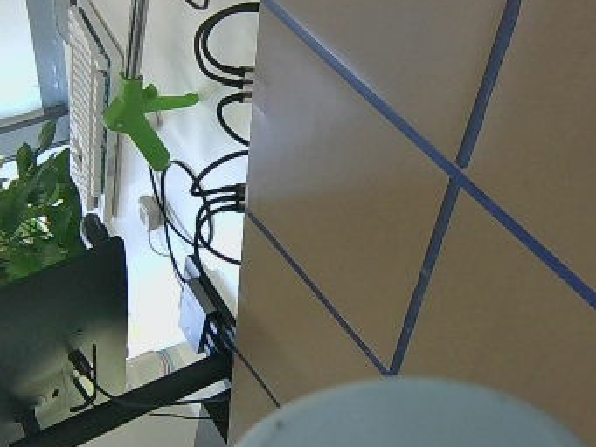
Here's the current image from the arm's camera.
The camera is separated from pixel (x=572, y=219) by 45.6 centimeters.
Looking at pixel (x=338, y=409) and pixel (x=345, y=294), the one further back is pixel (x=345, y=294).
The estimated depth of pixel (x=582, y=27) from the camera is 40.4 centimeters.
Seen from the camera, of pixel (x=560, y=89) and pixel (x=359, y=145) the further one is pixel (x=359, y=145).
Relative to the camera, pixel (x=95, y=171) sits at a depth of 138.5 centimeters.
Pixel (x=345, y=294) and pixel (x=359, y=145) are 15.9 centimeters apart.
